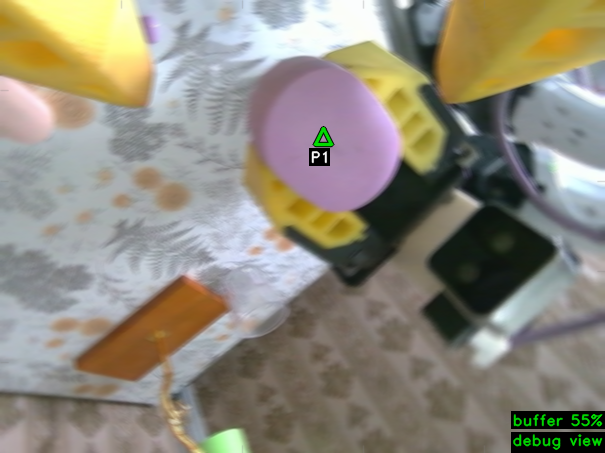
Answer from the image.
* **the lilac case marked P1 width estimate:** 39 mm.
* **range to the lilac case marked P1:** 115 mm.
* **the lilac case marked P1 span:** 57 mm.
